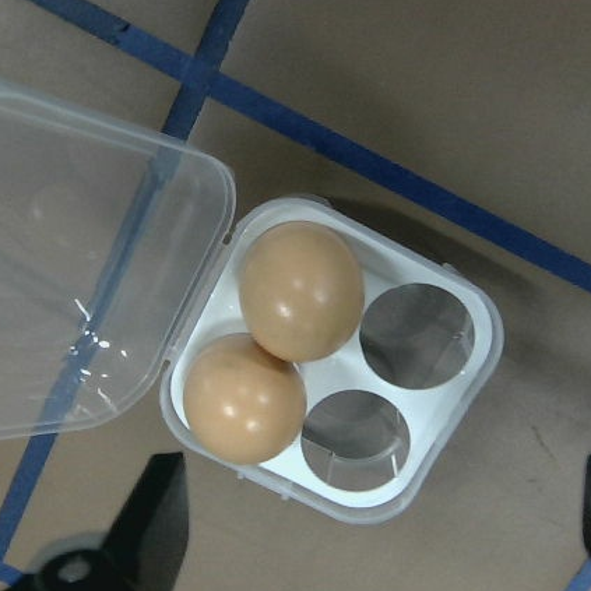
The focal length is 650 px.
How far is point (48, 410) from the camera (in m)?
0.276
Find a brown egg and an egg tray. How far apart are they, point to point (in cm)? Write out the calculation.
Brown egg: pixel (243, 394), depth ≈ 20.9 cm
Egg tray: pixel (389, 397), depth ≈ 23.8 cm
Offset across the image ≈ 5.1 cm
Depth offset = 23.8 - 20.9 = 2.9 cm
Distance = sqrt(offset across the image^2 + depth offset^2) = sqrt(5.1^2 + 2.9^2) = 5.9 cm
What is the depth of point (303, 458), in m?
0.241
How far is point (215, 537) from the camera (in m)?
0.289
